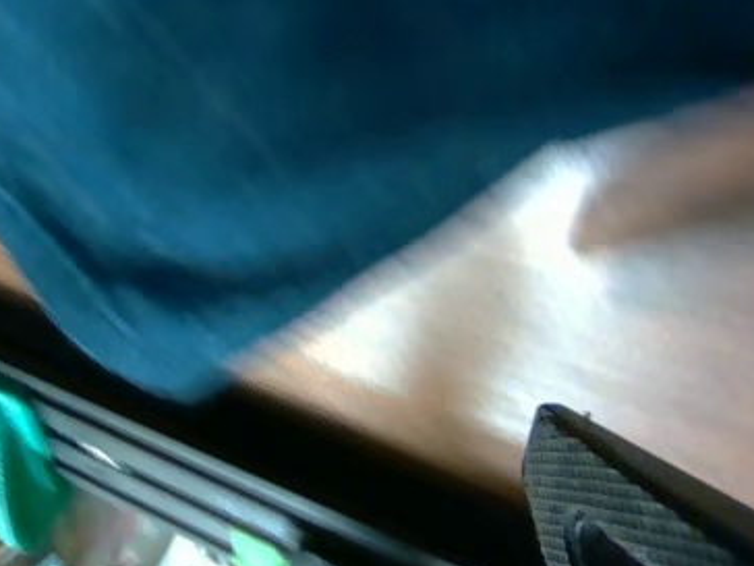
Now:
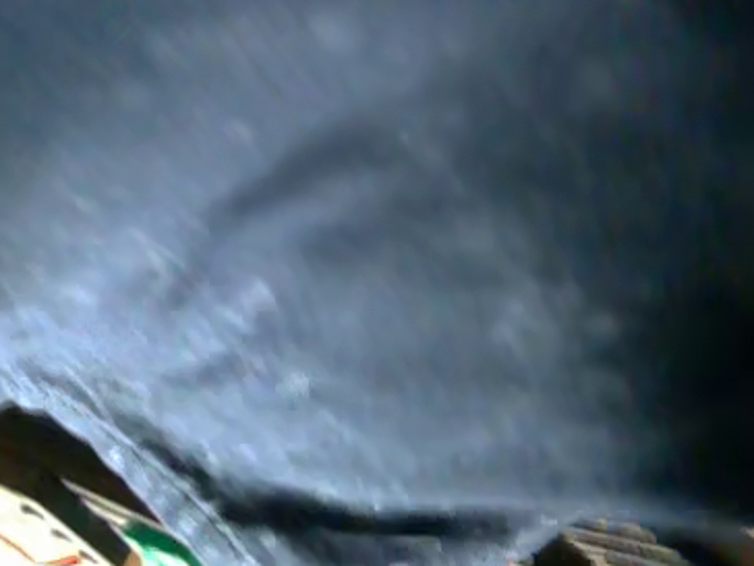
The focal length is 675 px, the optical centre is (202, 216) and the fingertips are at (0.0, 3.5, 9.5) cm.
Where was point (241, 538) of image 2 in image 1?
[110, 296]
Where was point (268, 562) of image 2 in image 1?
[132, 321]
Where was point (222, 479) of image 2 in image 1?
[103, 252]
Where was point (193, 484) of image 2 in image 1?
[75, 257]
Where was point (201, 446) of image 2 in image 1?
[90, 217]
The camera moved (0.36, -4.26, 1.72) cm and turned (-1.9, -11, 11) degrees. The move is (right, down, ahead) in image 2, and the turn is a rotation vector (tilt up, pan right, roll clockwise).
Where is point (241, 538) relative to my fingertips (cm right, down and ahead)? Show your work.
In image 1: (110, 296)
Lens distortion: small
Without the rotation = (110, 296) rotated by (1.9, 11, -11) degrees = (254, 277)
Shift in y = 277 - 538 = -261 px
Pixels from centre = 277 - 216 = 61 px
Depth = (focal length · move down - pixels from centre · move ahead) / shift = (675 · (-4.26) - 61 · 1.72) / (-261) = (-2875.5 - 104.92) / (-261) = -2980.42 / (-261) = 11.4 cm
Right of the camera = (x - centre x) · depth / focal length = (241 - 202) · 11.4 / 675 = 0.7 cm
Down from the camera = (y - centre y) · depth / focal length = (538 - 216) · 11.4 / 675 = 5.4 cm
Offset = (right, down, depth) - fingertips = (0.7, 5.4, 11.4) - (0.0, 3.5, 9.5) = (0.7, 1.9, 1.9) cm
Is that point where the fingertips would close? no
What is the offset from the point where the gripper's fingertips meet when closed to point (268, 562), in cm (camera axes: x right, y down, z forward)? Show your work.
In image 1: (132, 321)
Lens distortion: small
Without the rotation = (132, 321) rotated by (1.9, 11, -11) degrees = (280, 297)
Shift in y = 297 - 562 = -265 px
Pixels from centre = 297 - 216 = 81 px
Depth = (focal length · move down - pixels from centre · move ahead) / shift = (675 · (-4.26) - 81 · 1.72) / (-265) = (-2875.5 - 139.32) / (-265) = -3014.82 / (-265) = 11.4 cm
Right of the camera = (x - centre x) · depth / focal length = (268 - 202) · 11.4 / 675 = 1.1 cm
Down from the camera = (y - centre y) · depth / focal length = (562 - 216) · 11.4 / 675 = 5.8 cm
Offset = (right, down, depth) - fingertips = (1.1, 5.8, 11.4) - (0.0, 3.5, 9.5) = (1.1, 2.3, 1.9) cm
Is that point where the fingertips would close? no
